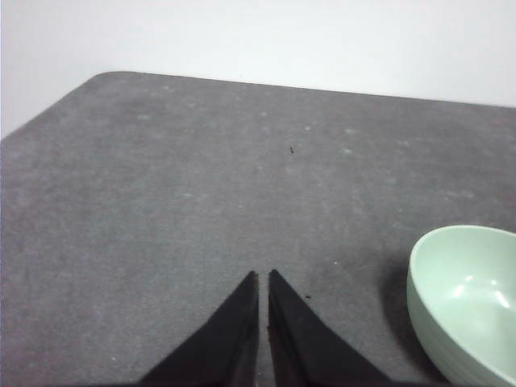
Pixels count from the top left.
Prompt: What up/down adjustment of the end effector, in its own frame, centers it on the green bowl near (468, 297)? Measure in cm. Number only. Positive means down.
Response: 10.1

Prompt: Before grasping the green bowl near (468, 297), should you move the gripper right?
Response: Yes.

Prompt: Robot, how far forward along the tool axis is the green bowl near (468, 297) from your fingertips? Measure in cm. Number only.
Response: 12.9

